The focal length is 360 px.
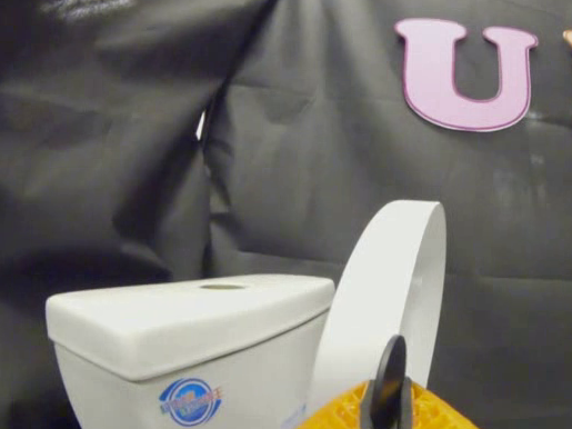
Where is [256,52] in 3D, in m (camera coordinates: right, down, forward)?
(-0.087, -0.388, 0.707)

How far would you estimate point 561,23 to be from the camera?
572mm

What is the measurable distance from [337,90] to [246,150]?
0.22 meters

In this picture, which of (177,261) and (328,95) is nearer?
(177,261)

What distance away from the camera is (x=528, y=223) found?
0.54 meters

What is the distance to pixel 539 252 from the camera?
53.0 centimetres

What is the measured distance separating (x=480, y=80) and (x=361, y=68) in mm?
239

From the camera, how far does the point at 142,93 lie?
18.70 inches

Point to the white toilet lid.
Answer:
(387, 275)

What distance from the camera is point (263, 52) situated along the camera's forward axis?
70.7 centimetres

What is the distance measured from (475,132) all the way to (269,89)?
0.41 meters

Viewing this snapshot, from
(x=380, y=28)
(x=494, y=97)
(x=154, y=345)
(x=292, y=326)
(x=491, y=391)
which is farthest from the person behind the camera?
(x=380, y=28)

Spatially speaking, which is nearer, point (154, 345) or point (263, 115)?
point (154, 345)

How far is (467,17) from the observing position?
0.63 meters

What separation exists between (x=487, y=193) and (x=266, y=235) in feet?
1.31

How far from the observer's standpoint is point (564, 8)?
57.7 cm

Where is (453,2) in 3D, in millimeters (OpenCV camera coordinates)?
(330, -578, 643)

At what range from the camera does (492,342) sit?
0.53 meters

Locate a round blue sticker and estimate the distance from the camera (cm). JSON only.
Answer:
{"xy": [190, 401], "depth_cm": 20.1}
